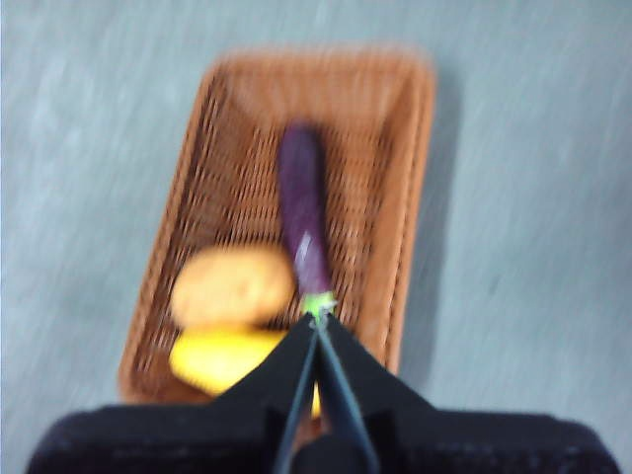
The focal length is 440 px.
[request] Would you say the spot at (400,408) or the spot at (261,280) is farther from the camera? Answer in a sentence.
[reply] The spot at (261,280), it's more distant.
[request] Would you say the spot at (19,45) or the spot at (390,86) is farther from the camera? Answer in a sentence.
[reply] The spot at (19,45), it's more distant.
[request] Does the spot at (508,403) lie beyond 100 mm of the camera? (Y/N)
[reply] Y.
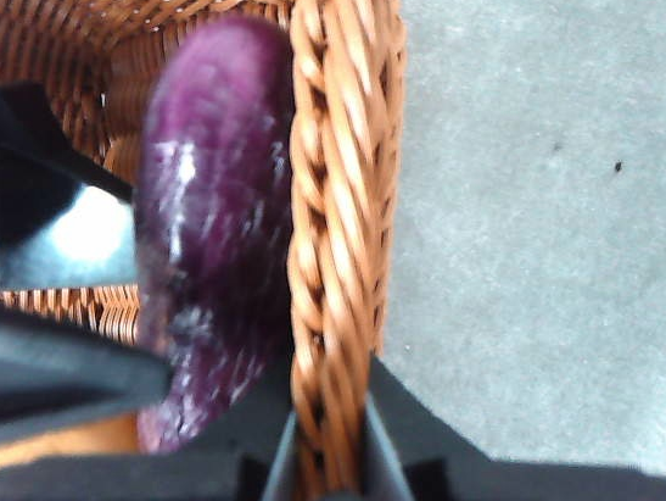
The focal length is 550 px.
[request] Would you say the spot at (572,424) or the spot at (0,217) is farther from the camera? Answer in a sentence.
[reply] The spot at (572,424), it's more distant.
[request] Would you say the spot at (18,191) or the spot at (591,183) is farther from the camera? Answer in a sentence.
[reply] The spot at (591,183), it's more distant.
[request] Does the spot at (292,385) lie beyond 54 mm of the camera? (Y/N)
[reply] Y.
